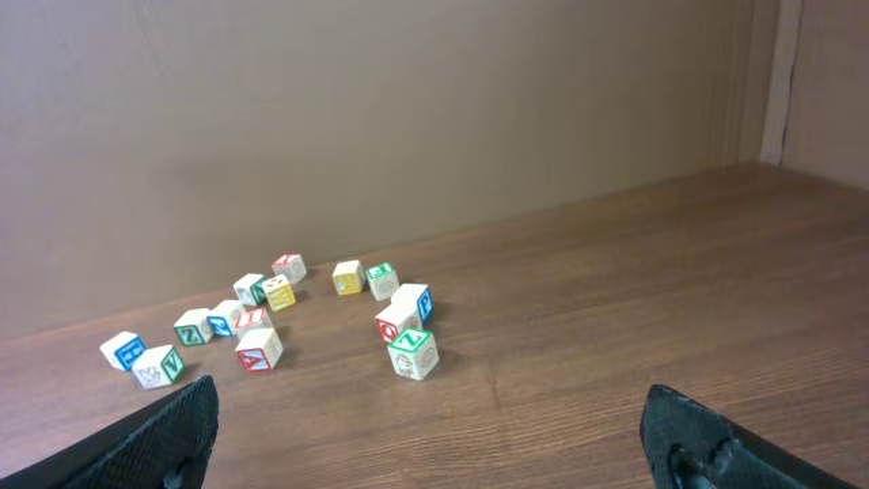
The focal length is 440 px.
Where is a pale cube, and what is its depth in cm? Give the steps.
Position in the image: (412, 351)
Edge pixels: (396, 372), (432, 335)
Size in pixels = sqrt((432 - 396)**2 + (372 - 335)**2) = 52 px
Real size ~ 4.7 cm
Depth = focal length * real size / size in pixels = 440 * 4.7 / 52 = 39.8 cm
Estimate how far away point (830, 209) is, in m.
0.49
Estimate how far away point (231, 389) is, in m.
0.42
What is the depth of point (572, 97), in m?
0.59
